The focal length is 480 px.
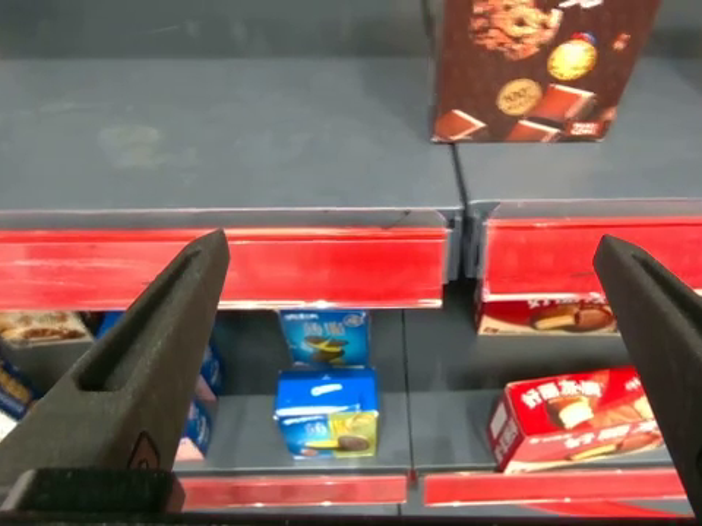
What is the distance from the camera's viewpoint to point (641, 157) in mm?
233

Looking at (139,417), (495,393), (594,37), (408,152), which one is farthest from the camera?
(495,393)

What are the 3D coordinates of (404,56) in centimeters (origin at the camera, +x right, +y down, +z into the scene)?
(3.4, -13.1, 30.1)

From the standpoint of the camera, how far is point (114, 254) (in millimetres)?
229

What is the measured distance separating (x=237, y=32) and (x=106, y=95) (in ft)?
0.319

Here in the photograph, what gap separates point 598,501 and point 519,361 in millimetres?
185

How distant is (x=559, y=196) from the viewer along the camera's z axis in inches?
8.55

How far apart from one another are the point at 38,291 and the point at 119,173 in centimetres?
6.9

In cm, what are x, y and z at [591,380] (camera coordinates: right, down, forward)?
(25.4, 12.4, 48.9)

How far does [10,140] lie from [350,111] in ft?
0.590

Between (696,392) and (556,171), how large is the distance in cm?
16.8

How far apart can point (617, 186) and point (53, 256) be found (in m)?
0.266

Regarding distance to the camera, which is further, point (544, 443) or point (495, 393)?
point (495, 393)

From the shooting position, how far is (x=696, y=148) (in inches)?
9.25

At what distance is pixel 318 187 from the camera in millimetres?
230

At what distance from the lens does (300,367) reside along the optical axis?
584 millimetres

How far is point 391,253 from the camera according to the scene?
22.7cm

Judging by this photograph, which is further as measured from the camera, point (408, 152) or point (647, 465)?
point (647, 465)

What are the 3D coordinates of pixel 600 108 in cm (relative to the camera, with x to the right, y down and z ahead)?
(12.1, -7.5, 22.5)

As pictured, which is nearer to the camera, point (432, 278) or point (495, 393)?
point (432, 278)

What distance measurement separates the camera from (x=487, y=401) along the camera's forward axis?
58.2 cm

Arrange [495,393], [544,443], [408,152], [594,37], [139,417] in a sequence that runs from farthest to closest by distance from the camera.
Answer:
[495,393] → [544,443] → [408,152] → [594,37] → [139,417]

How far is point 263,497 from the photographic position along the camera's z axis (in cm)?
56.1
